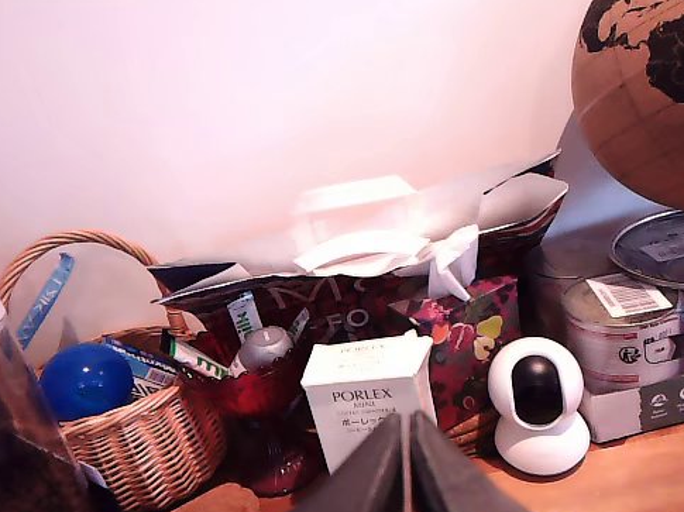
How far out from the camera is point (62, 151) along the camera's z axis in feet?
2.044

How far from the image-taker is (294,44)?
0.592 meters

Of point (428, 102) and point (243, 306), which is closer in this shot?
point (243, 306)

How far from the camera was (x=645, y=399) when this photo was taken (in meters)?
0.496

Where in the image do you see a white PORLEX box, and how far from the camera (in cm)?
[367,398], 41.3 cm

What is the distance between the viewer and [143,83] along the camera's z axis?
601mm

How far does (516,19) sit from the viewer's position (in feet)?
1.932

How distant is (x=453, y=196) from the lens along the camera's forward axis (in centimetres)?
53.6

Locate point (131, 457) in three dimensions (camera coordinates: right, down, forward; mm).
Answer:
(-165, 159, 509)

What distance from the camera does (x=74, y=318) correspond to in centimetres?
69.9

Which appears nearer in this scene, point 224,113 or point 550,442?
point 550,442

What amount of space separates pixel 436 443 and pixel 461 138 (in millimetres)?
549

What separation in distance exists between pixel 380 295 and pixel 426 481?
0.404 meters

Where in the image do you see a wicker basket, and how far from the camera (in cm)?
(136, 442), 50.9 cm

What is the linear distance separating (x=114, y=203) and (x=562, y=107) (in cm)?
44.8

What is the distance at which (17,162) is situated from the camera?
626 mm

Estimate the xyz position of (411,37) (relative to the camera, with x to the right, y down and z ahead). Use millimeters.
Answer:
(64, -200, 592)

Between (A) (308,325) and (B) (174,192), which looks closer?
(A) (308,325)

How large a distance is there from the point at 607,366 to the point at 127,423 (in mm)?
377
